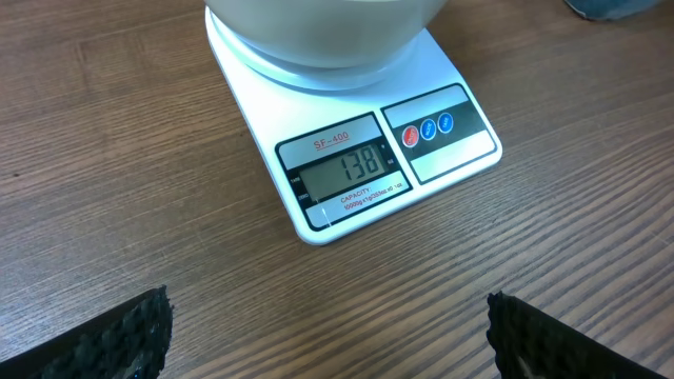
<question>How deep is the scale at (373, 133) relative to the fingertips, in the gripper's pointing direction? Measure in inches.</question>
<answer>Approx. 5.3 inches.</answer>
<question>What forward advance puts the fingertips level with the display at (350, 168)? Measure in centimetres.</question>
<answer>The display at (350, 168) is 11.5 centimetres ahead.</answer>
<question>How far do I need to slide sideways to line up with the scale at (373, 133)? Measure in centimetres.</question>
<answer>Around 2.2 centimetres right.</answer>
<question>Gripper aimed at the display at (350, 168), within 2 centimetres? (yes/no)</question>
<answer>yes</answer>
